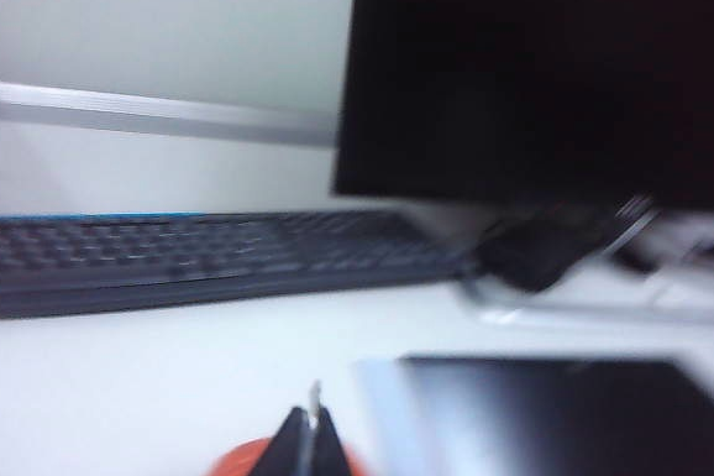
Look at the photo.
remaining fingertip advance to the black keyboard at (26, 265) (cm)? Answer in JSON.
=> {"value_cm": 25.4}
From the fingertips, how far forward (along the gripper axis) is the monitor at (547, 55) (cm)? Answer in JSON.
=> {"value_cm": 36.7}
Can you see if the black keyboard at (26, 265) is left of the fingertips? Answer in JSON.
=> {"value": true}
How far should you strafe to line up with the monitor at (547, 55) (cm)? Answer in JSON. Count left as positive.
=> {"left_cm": -14.4}
